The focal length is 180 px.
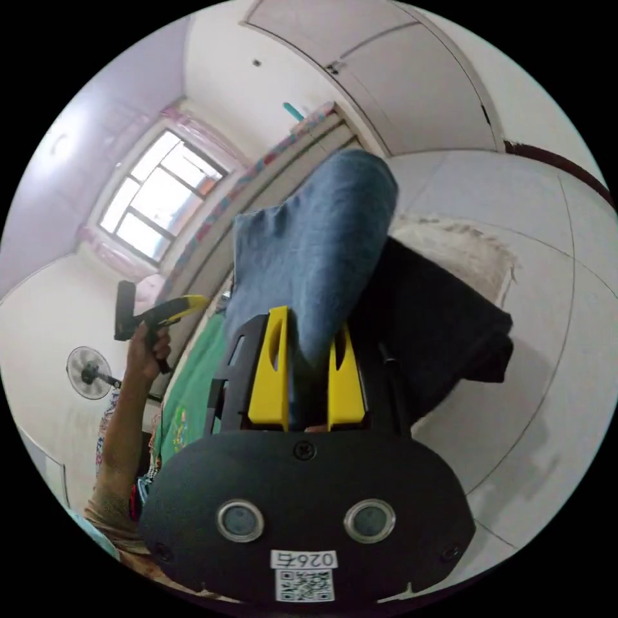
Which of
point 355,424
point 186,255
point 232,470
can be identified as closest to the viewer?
point 232,470

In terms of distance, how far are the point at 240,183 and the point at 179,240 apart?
2.552 meters

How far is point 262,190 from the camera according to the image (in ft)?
4.102

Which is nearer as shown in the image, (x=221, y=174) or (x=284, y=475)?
(x=284, y=475)

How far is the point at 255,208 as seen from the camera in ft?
4.223

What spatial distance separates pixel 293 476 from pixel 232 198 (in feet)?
5.273

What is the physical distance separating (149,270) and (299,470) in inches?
160.30

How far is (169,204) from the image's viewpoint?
8.099ft

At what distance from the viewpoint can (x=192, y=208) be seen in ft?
8.972

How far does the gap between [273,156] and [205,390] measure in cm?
166.8

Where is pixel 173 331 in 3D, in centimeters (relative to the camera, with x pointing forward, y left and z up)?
(140.7, 126.4, -14.6)

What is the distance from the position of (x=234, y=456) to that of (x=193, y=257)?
62.82 inches

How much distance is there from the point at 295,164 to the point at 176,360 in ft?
7.051

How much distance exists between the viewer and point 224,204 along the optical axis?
1.177 metres

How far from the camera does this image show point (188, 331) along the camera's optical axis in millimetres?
1486

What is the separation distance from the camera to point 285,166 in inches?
48.13

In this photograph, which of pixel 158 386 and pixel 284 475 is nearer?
pixel 284 475

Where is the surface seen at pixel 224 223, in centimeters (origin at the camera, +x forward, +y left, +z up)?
(124.9, 67.2, 72.9)

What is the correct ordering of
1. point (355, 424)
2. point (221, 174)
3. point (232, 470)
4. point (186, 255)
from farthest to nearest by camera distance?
point (221, 174), point (186, 255), point (355, 424), point (232, 470)

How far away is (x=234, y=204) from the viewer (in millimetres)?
1209

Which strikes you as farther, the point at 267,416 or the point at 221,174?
the point at 221,174

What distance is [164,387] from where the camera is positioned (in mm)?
1517

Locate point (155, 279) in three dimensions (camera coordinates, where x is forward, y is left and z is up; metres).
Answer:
(2.494, 2.732, 0.644)
